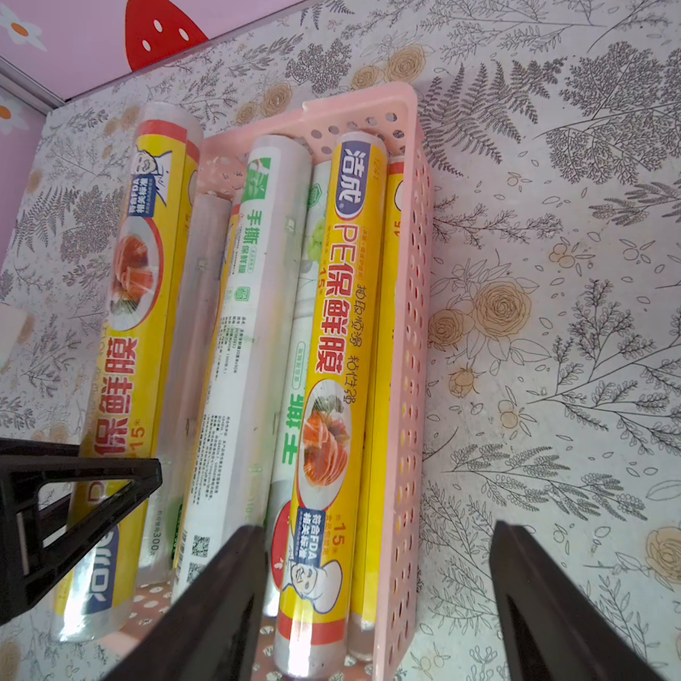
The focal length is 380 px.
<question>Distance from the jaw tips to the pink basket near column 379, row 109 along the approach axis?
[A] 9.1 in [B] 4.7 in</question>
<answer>[A]</answer>
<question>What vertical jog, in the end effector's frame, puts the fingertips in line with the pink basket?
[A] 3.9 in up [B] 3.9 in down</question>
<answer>[A]</answer>
